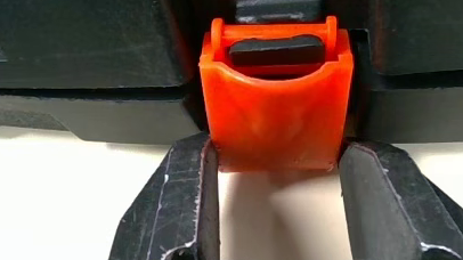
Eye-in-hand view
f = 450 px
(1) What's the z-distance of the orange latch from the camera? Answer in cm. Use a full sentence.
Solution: From the viewpoint of this photo, the orange latch is 8.8cm away.
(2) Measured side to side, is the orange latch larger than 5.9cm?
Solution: no
